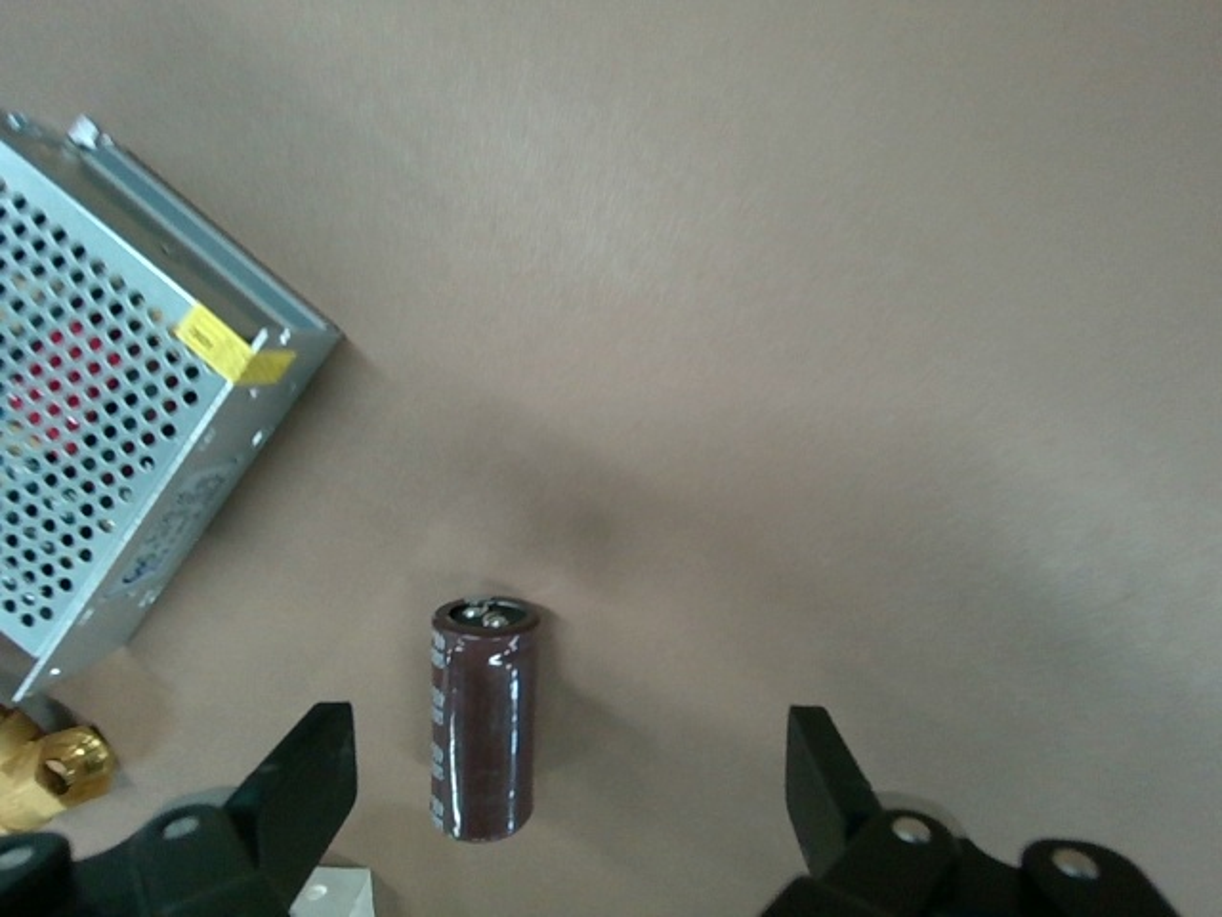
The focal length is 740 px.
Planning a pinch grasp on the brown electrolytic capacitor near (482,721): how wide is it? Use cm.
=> Looks like 2.8 cm.
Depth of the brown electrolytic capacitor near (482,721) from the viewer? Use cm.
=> Approximately 19.8 cm.
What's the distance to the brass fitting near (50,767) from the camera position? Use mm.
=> Looks like 231 mm.
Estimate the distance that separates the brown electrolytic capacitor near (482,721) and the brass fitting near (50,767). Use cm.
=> Straight line: 14.8 cm.
